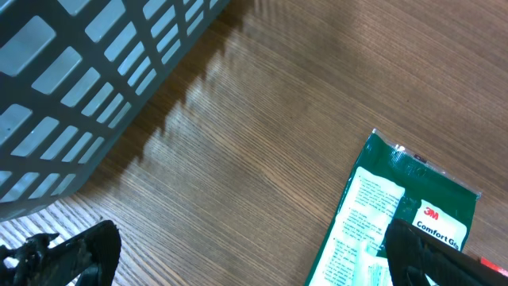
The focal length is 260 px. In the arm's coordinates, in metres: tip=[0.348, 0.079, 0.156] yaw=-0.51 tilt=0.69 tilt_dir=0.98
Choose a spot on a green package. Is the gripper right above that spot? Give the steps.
Green package: pixel (399, 187)
Going straight down, the gripper lands at: (241, 214)
Gap right in the image ≈ 0.163 m
Gap up in the image ≈ 0.029 m
Image right, in the arm's axes = (cos(yaw), sin(yaw)) = (cos(-0.51), sin(-0.51)) = (0.873, -0.488)
Image up, in the arm's axes = (-sin(yaw), cos(yaw)) = (0.488, 0.873)
Move = gap right × image right + gap up × image up = 0.163 × (0.873, -0.488) + 0.029 × (0.488, 0.873) = (0.156, -0.054) m
Target = tip + move = (0.348, 0.079) + (0.156, -0.054) = (0.504, 0.025) m
Distance to move = √(0.156² + (-0.054)²) = 0.165 m
Lined up (within 0.02 m)? 0.165 ≥ 0.02, so no
